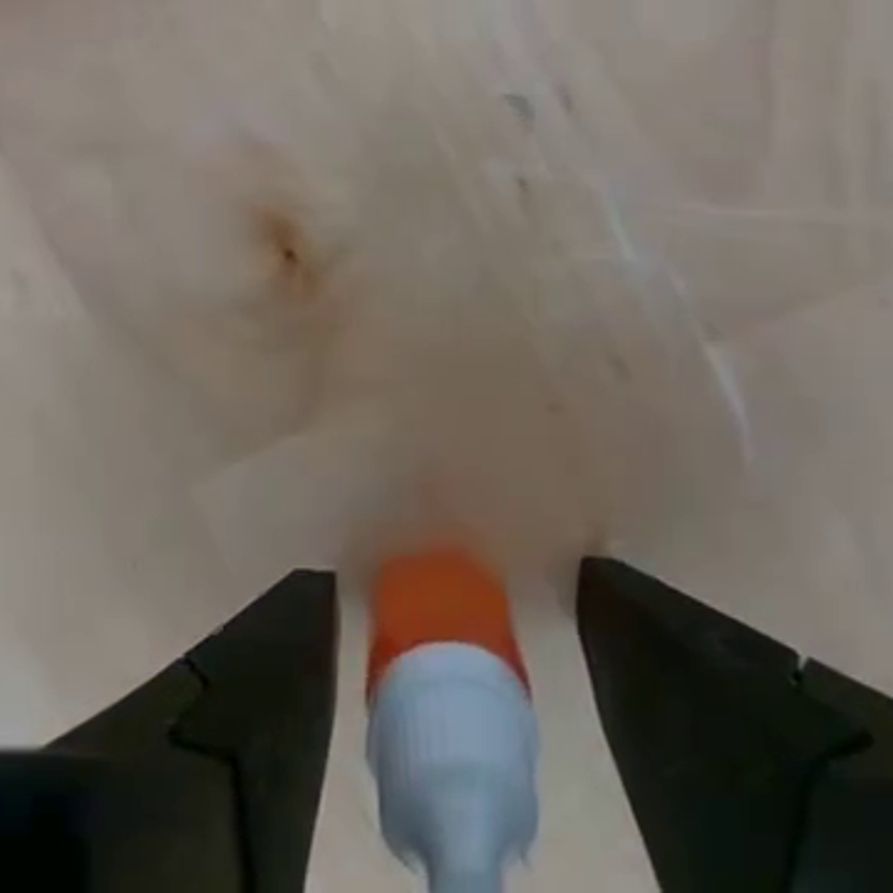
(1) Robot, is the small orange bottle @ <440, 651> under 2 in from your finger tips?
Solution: Yes
